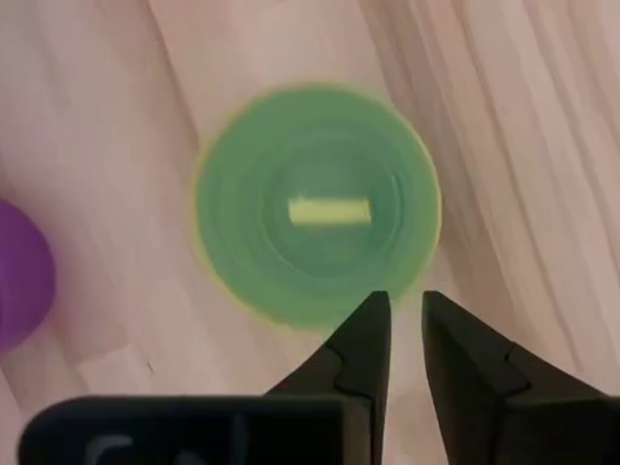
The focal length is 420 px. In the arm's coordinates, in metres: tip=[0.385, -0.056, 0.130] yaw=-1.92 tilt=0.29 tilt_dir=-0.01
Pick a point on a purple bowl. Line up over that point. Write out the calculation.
Purple bowl: at (8, 277)
Going straight down, the gripper lands at: (413, 246)
Gap right in the image ≈ -0.244 m
Gap up in the image ≈ -0.021 m
Image right, in the arm's axes = (cos(yaw), sin(yaw)) = (cos(-1.92), sin(-1.92)) = (-0.342, -0.940)
Image up, in the arm's axes = (-sin(yaw), cos(yaw)) = (0.940, -0.342)
Move = gap right · image right + gap up · image up = -0.244 · (-0.342, -0.940) + (-0.021) · (0.940, -0.342) = (0.064, 0.237) m
New position = tip + move = (0.385, -0.056) + (0.064, 0.237) = (0.449, 0.181) m
Distance to move = √(0.064² + 0.237²) = 0.245 m
Lined up before the move (within 0.02 m)? 0.245 ≥ 0.02, so no
